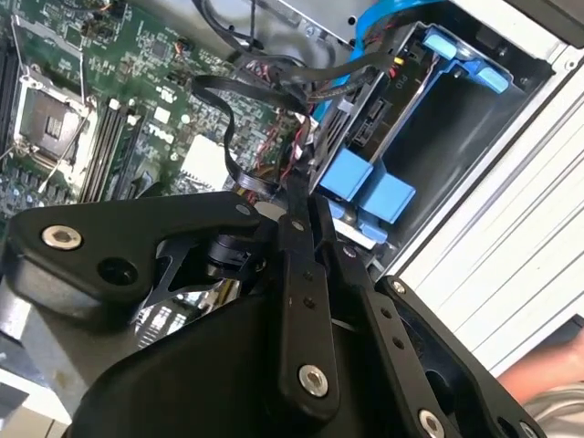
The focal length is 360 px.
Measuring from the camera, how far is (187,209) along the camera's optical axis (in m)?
0.10

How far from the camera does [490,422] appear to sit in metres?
0.08

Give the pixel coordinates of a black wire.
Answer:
[265, 87]

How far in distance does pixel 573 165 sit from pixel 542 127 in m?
0.05

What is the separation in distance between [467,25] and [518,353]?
0.42m

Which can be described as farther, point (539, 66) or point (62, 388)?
point (539, 66)

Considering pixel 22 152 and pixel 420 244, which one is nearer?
pixel 420 244

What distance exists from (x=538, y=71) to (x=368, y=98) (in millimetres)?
83

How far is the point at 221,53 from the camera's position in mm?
328

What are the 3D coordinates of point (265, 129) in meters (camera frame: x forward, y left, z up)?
(0.344, 0.024, 0.084)

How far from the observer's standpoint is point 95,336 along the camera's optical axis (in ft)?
0.22

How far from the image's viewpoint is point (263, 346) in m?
0.08

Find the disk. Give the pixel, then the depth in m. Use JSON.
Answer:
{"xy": [383, 119], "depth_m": 0.203}

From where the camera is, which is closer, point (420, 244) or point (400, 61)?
point (400, 61)

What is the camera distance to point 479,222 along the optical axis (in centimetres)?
37.6

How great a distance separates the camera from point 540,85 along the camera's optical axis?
0.576ft

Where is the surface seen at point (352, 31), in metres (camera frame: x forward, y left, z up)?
(0.232, -0.040, 0.120)

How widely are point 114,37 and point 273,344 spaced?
354mm

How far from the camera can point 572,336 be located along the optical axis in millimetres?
531
